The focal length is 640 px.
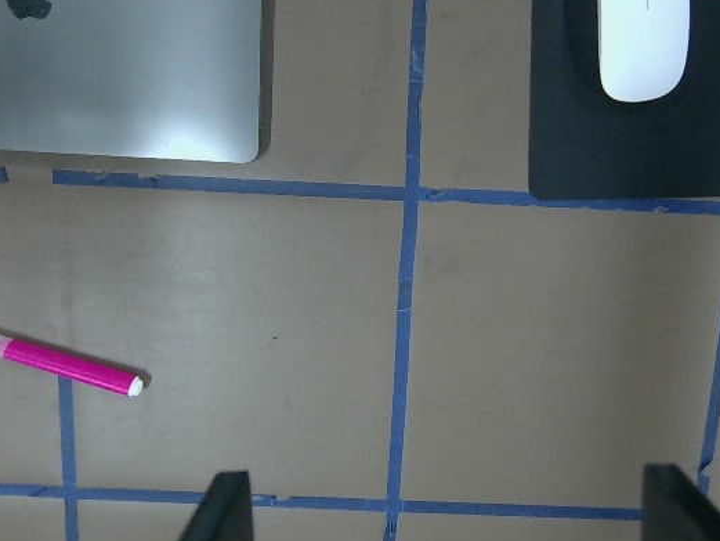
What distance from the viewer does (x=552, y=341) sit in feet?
1.526

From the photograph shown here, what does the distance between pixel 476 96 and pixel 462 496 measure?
0.298 m

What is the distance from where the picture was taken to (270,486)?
1.633 feet

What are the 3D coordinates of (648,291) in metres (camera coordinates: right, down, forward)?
(0.208, 0.015, 0.455)

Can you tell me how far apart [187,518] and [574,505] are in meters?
0.297

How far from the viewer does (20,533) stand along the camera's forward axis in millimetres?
514

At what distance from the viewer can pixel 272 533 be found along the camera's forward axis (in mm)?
506

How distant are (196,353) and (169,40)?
21.7 cm

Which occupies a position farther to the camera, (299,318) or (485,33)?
(299,318)

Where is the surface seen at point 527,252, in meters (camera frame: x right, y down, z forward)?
(0.119, -0.013, 0.452)

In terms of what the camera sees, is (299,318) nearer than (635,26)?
No

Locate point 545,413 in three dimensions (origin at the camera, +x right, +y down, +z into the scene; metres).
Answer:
(0.138, 0.106, 0.477)

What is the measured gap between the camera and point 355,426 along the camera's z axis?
0.485m

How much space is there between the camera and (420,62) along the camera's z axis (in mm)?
428

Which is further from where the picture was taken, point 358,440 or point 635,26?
point 358,440

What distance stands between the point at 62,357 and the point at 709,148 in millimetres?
481

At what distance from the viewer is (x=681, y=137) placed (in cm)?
43.0

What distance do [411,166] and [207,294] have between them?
0.561 feet

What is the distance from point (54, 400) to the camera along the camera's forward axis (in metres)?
0.490

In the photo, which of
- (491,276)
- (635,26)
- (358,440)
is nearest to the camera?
(635,26)

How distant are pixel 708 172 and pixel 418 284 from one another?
21.8 cm

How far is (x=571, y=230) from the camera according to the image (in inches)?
17.63

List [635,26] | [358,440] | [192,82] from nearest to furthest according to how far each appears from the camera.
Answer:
[635,26] < [192,82] < [358,440]
